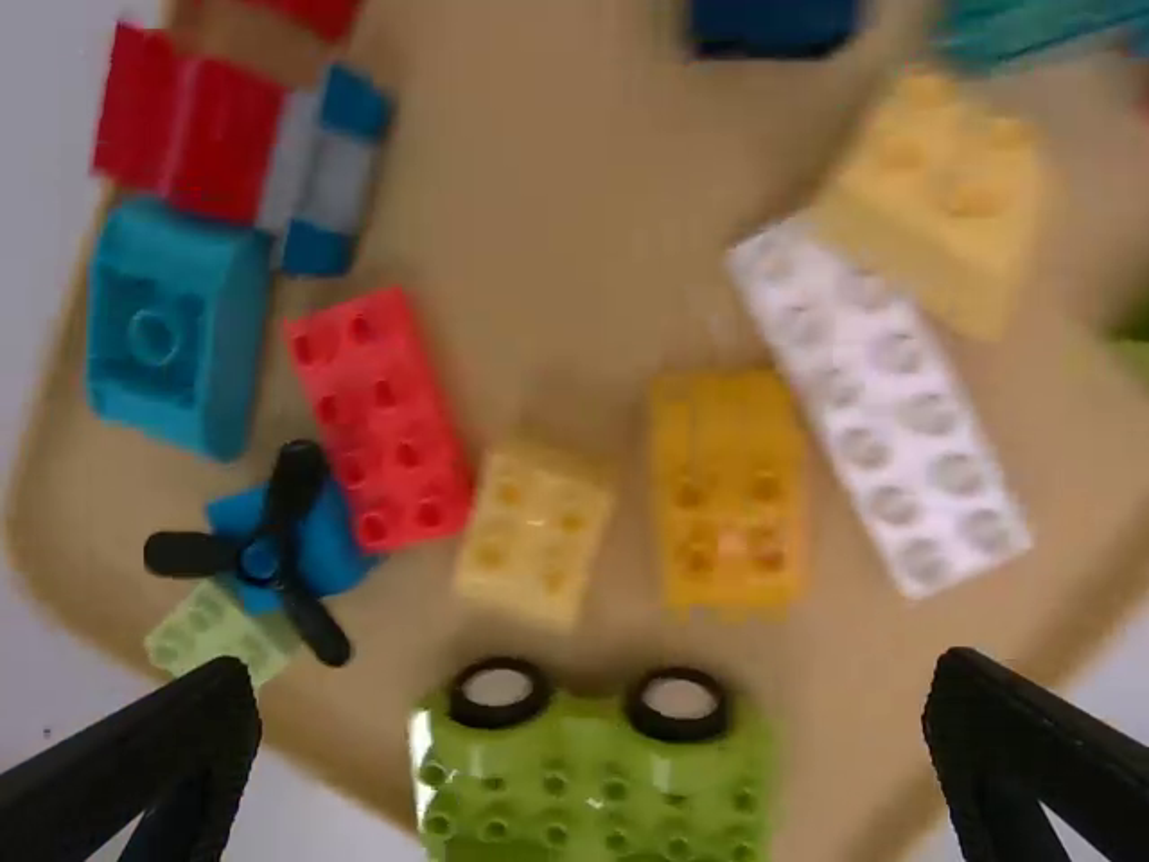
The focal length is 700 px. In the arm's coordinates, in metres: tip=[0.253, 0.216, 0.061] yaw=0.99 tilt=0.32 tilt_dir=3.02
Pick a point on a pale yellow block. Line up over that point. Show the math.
Pale yellow block: at (535, 532)
Where the gripper would land: (643, 511)
Gap right in the image: about -0.024 m
Gap up in the image: about 0.000 m
Image right, in the arm's axes = (cos(yaw), sin(yaw)) = (cos(0.99), sin(0.99)) = (0.549, 0.836)
Image up, in the arm's axes = (-sin(yaw), cos(yaw)) = (-0.836, 0.549)
Move = gap right * image right + gap up * image up = -0.024 * (0.549, 0.836) + 0.000 * (-0.836, 0.549) = (-0.013, -0.020) m
Target = tip + move = (0.253, 0.216) + (-0.013, -0.020) = (0.240, 0.196) m
Length of the move = sqrt((-0.013)^2 + (-0.020)^2) = 0.024 m
Already lined up (within 0.02 m)? 0.024 >= 0.02, so no
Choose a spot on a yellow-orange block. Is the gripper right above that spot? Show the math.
Yellow-orange block: at (729, 491)
Where the gripper would land: (643, 511)
Gap right in the image: about 0.021 m
Gap up in the image: about 0.011 m
Image right, in the arm's axes = (cos(yaw), sin(yaw)) = (cos(0.99), sin(0.99)) = (0.549, 0.836)
Image up, in the arm's axes = (-sin(yaw), cos(yaw)) = (-0.836, 0.549)
Move = gap right * image right + gap up * image up = 0.021 * (0.549, 0.836) + 0.011 * (-0.836, 0.549) = (0.002, 0.024) m
Target = tip + move = (0.253, 0.216) + (0.002, 0.024) = (0.255, 0.240) m
Length of the move = sqrt(0.002^2 + 0.024^2) = 0.024 m
Lined up (within 0.02 m)? 0.024 >= 0.02, so no
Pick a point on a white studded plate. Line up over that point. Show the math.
White studded plate: at (882, 404)
Where the gripper would land: (643, 511)
Gap right in the image: about 0.056 m
Gap up in the image: about 0.030 m
Image right, in the arm's axes = (cos(yaw), sin(yaw)) = (cos(0.99), sin(0.99)) = (0.549, 0.836)
Image up, in the arm's axes = (-sin(yaw), cos(yaw)) = (-0.836, 0.549)
Move = gap right * image right + gap up * image up = 0.056 * (0.549, 0.836) + 0.030 * (-0.836, 0.549) = (0.006, 0.063) m
Target = tip + move = (0.253, 0.216) + (0.006, 0.063) = (0.259, 0.279) m
Length of the move = sqrt(0.006^2 + 0.063^2) = 0.063 m
Already lined up (within 0.02 m)? 0.063 >= 0.02, so no
